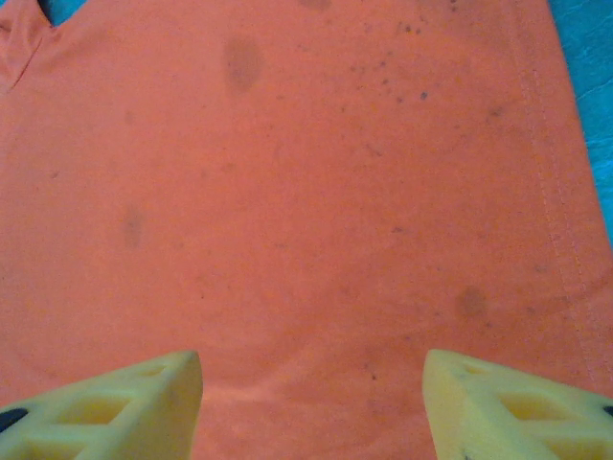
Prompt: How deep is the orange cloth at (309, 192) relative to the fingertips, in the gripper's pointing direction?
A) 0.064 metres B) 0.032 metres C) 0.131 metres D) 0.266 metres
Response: C

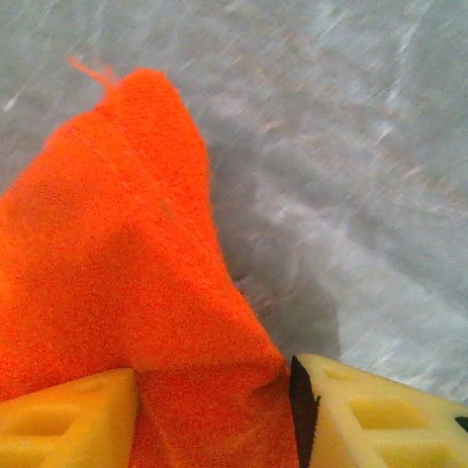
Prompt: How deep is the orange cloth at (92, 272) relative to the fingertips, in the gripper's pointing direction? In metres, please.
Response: 0.006 metres

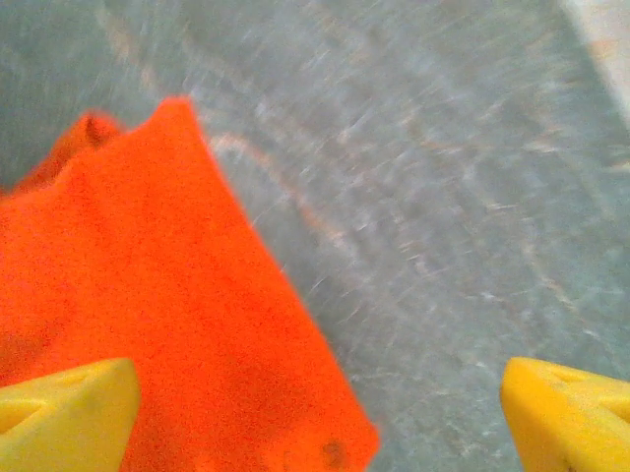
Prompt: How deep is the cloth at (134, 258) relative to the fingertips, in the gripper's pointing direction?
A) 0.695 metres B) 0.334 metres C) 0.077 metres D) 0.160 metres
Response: C

